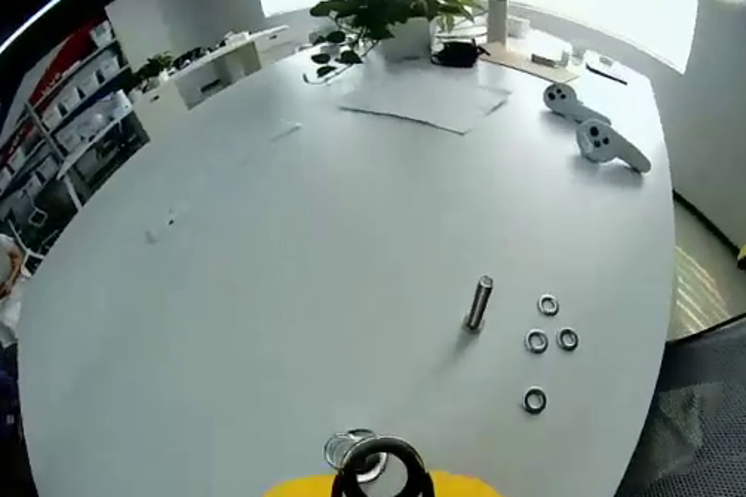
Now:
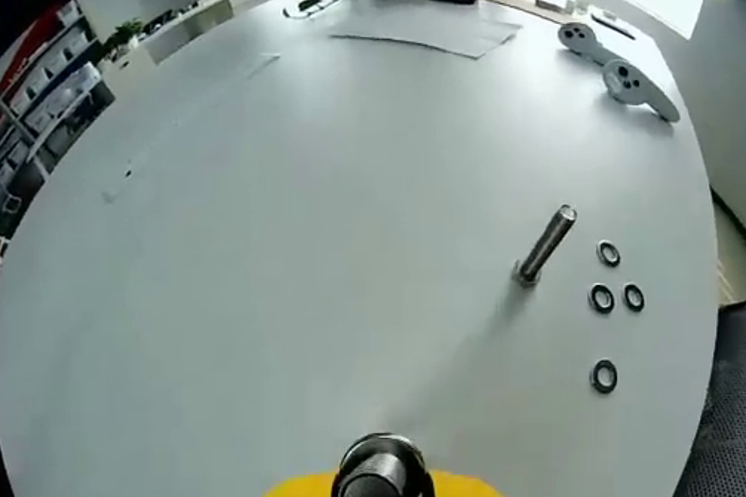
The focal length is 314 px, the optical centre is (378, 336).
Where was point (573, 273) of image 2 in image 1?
[513, 322]
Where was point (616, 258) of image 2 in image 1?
[554, 309]
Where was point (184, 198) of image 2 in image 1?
[221, 250]
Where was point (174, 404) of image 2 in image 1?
[210, 407]
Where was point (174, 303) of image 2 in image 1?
[214, 334]
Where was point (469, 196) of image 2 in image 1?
[436, 264]
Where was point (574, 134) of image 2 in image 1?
[539, 200]
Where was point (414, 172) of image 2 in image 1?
[397, 245]
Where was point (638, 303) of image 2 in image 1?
[572, 344]
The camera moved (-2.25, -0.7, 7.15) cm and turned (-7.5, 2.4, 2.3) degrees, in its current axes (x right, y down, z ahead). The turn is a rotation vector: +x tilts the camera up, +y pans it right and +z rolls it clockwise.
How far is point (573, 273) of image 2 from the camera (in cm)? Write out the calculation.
Same point in image 1: (513, 322)
Lens distortion: too large to triangulate
Estimated depth ≈ 16.3 cm
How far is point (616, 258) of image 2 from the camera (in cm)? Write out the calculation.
Same point in image 1: (554, 309)
Lens distortion: too large to triangulate
Estimated depth ≈ 16.3 cm
